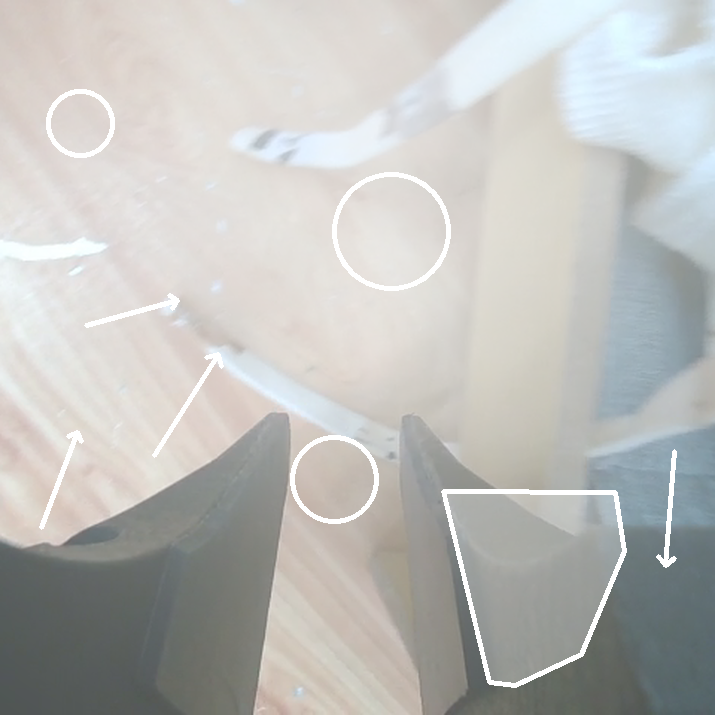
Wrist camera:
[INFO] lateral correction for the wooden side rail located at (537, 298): Right.
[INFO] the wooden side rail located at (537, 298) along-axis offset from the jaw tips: 0.5 in.
